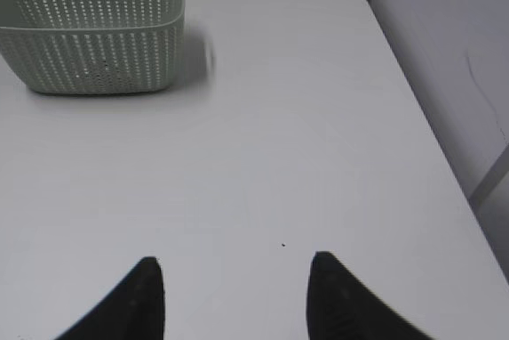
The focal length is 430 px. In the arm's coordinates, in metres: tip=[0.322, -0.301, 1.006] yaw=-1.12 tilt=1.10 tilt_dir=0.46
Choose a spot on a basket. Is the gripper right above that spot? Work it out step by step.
Basket: pixel (85, 54)
Going straight down, the gripper lands: below the image
Offset right in the image ≈ -0.152 m
Offset up in the image ≈ 0.345 m
Image right, in the arm's axes = (cos(yaw), sin(yaw)) = (cos(-1.12), sin(-1.12)) = (0.436, -0.900)
Image up, in the arm's axes = (-sin(yaw), cos(yaw)) = (0.900, 0.436)
Move = offset right · image right + offset up · image up = -0.152 · (0.436, -0.900) + 0.345 · (0.900, 0.436) = (0.244, 0.287) m
New position = tip + move = (0.322, -0.301) + (0.244, 0.287) = (0.566, -0.014) m
Distance to move = √(0.244² + 0.287²) = 0.377 m
Lined up (within 0.02 m)? 0.377 ≥ 0.02, so no
